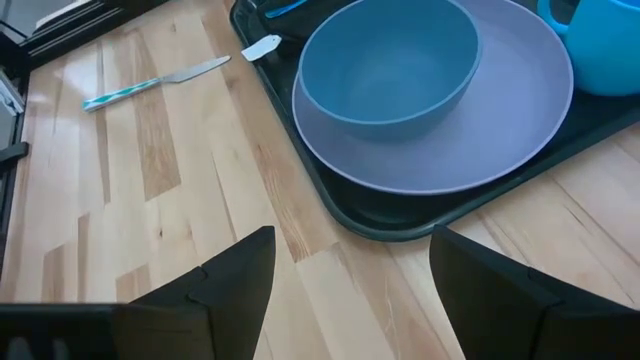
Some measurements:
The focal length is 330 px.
Sideways adjustment for the light blue cup at (601, 35)? Reply in plain English. My estimate is 8.1 in right.
How far across, left or right, is the bowl at (390, 59) from the jaws? Reply in plain English. 2.4 in right to line up with the bowl at (390, 59).
How far must the jaws travel forward to reach the level of the bowl at (390, 59)? Reply in plain English. Approximately 10.2 in.
In the wrist image, what vertical offset does the bowl at (390, 59) have from the end effector's pointing axis? Reply in plain English. The bowl at (390, 59) is 2.2 in up.
Advance the TCP 5 in along its approach direction: would it remain short of the light blue cup at (601, 35)? yes
